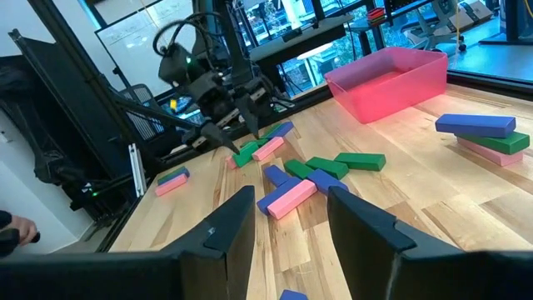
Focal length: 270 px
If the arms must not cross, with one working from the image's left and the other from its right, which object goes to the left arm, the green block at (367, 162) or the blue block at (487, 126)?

the green block

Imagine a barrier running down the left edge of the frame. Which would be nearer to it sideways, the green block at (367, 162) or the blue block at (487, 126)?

the green block

